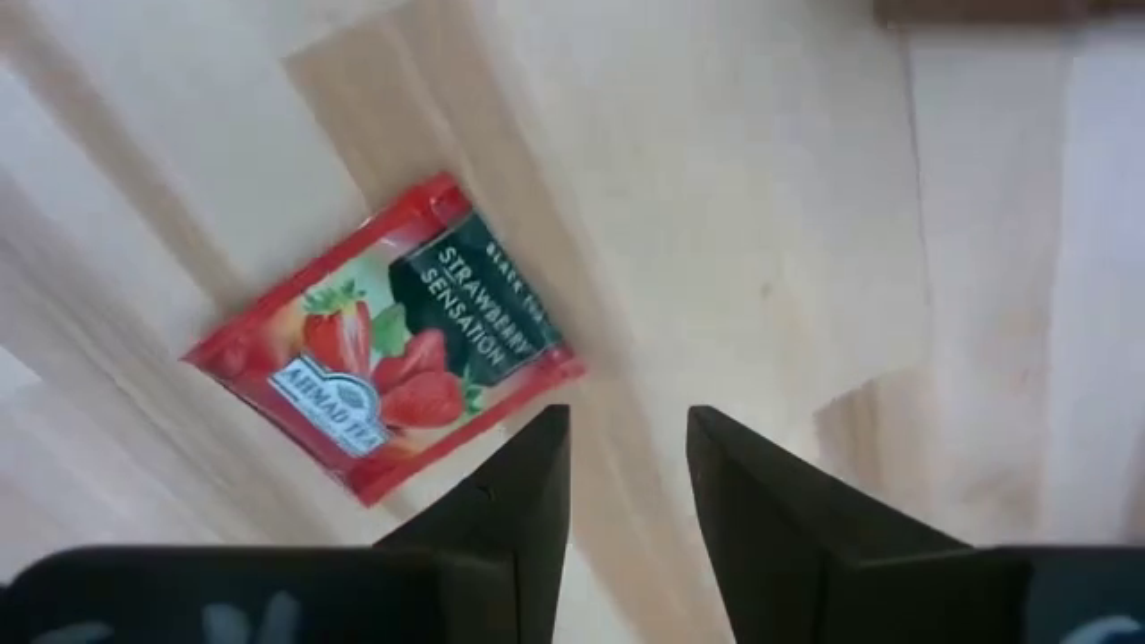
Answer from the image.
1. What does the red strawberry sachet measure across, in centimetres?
Just about 7 centimeters.
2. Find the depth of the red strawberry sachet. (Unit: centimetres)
I'd say 15 centimeters.
